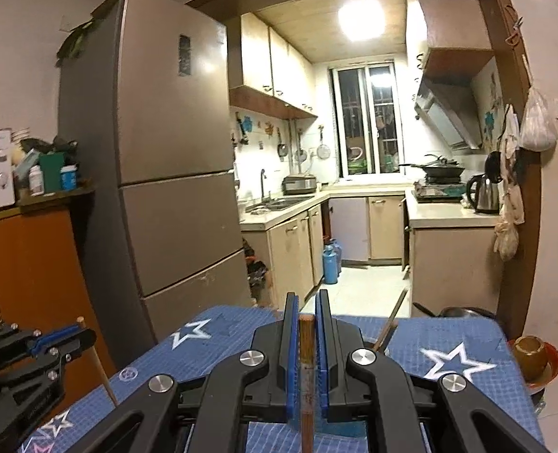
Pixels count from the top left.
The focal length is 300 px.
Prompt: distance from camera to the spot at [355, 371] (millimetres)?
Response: 75 millimetres

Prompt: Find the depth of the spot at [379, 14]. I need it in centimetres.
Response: 185.3 centimetres

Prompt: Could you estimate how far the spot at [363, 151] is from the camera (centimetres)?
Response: 327.3 centimetres

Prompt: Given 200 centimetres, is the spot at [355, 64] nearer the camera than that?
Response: No

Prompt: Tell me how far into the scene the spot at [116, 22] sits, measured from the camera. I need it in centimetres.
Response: 69.4 centimetres

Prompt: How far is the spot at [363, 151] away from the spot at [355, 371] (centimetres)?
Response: 346.0 centimetres

